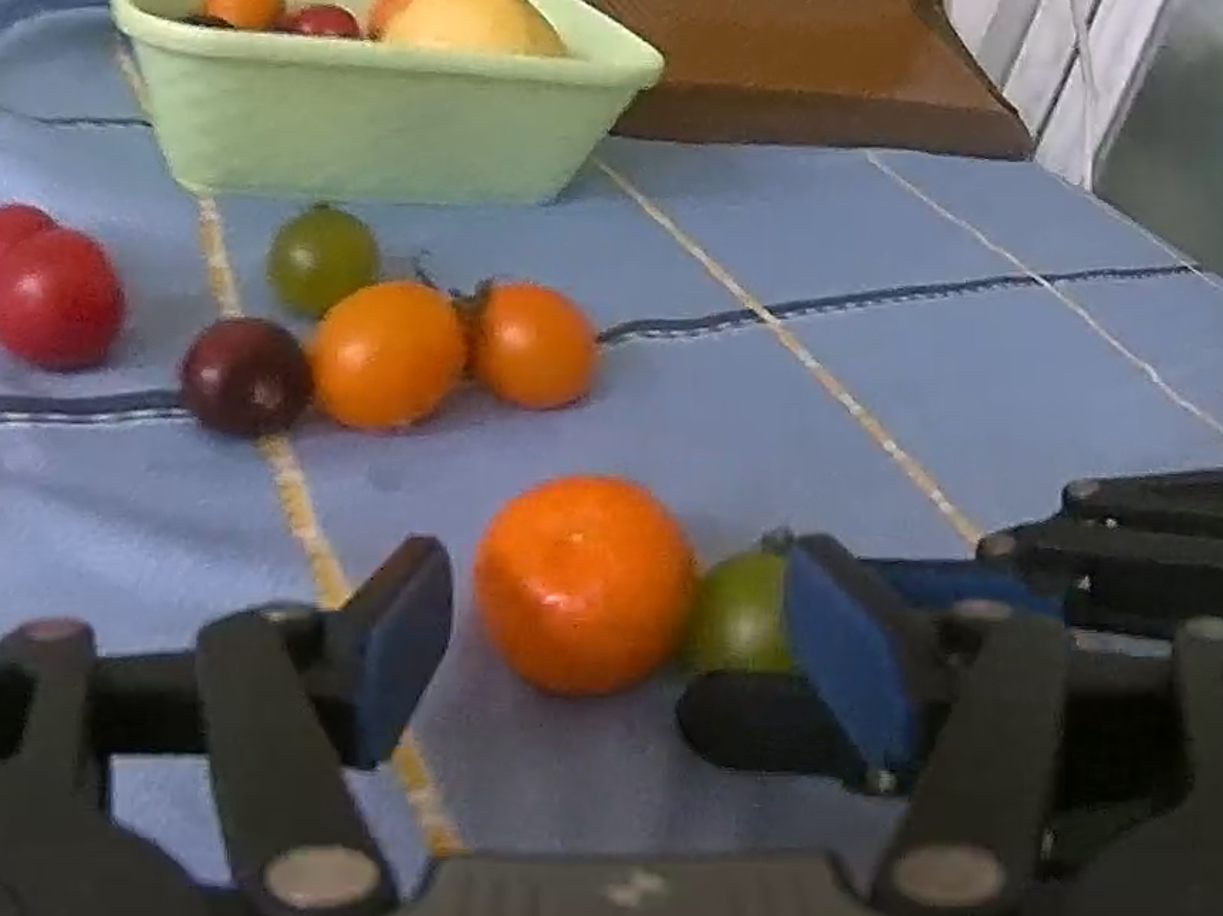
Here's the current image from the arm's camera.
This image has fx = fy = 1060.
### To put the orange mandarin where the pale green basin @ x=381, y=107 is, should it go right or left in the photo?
Left.

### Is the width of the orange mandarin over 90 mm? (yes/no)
No.

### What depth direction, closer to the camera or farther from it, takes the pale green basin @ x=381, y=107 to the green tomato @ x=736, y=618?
Closer.

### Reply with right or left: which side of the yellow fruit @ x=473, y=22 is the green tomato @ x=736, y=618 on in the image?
Right.

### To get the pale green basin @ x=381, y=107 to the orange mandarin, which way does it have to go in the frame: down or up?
Down.

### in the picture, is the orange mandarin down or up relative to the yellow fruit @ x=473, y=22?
Down.

